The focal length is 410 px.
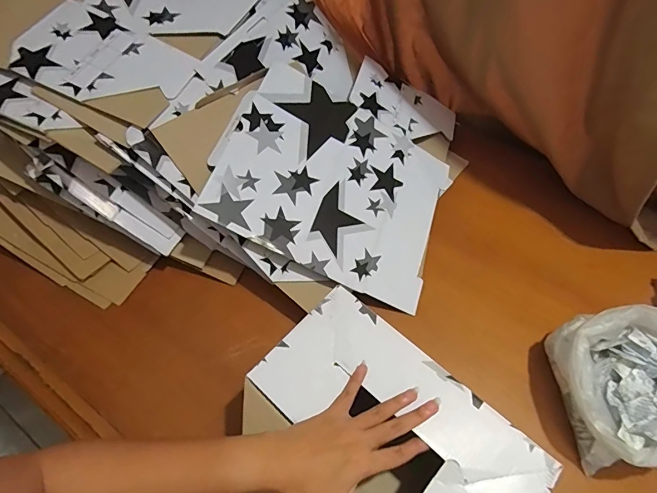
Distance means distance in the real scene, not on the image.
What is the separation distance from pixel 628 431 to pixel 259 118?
575mm

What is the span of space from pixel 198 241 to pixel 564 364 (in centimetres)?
50.1

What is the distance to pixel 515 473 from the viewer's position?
0.382m

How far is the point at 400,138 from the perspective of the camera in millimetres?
662

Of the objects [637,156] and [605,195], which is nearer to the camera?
[637,156]

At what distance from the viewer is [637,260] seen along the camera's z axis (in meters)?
0.612

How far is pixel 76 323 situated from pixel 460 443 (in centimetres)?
50.7

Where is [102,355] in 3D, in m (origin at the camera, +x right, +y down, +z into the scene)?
(-0.296, 0.143, 0.541)

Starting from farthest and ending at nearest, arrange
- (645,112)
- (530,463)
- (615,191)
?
(615,191), (645,112), (530,463)

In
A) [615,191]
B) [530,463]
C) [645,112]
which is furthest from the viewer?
[615,191]

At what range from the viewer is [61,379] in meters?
0.524

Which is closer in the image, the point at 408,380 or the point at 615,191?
the point at 408,380

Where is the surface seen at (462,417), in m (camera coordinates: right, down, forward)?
(0.131, 0.168, 0.406)

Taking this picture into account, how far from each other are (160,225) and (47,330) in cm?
20.7

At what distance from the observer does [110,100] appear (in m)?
0.508

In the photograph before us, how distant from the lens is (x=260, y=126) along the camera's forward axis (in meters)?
0.568

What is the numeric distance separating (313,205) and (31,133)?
35.2 cm

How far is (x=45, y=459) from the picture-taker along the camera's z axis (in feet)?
1.045

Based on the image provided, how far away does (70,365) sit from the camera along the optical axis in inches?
21.05

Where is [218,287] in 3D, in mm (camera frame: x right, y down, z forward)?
(-157, 59, 588)

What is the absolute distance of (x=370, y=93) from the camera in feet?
2.199

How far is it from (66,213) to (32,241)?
0.209ft

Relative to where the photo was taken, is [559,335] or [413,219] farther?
[413,219]
